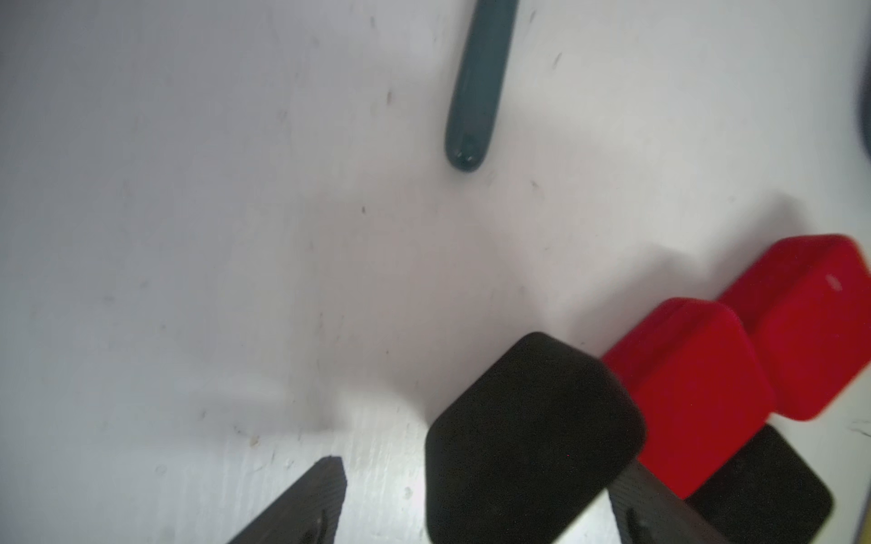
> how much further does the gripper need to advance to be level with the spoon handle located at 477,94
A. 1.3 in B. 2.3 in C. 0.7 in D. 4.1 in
B
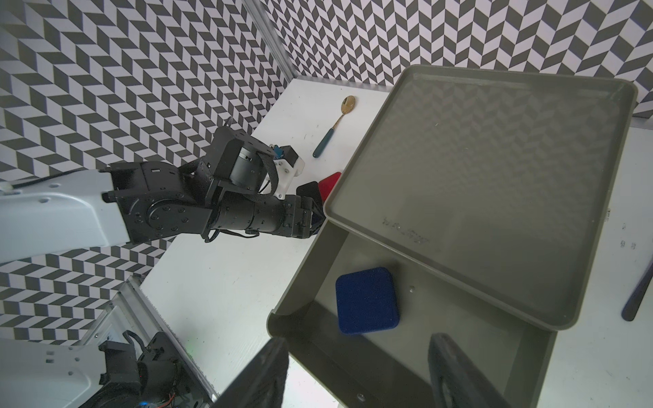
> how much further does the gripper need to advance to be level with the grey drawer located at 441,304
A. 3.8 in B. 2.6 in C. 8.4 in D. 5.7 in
A
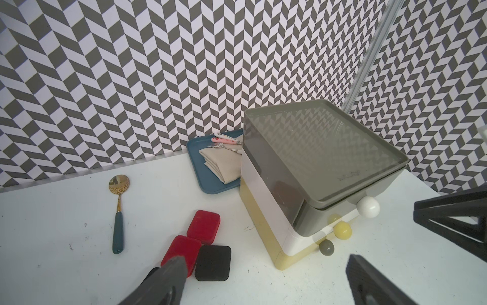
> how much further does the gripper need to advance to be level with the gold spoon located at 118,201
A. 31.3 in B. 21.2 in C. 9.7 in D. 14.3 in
C
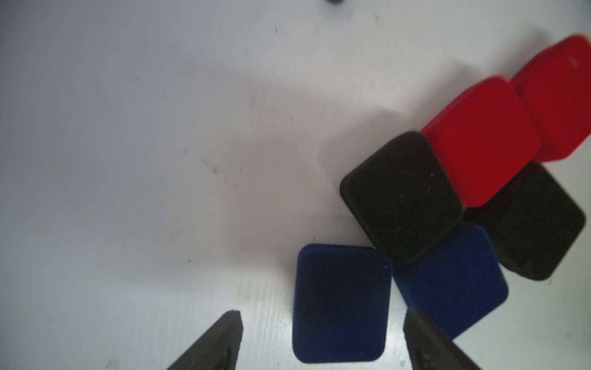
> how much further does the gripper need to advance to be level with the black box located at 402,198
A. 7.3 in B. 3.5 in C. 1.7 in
C
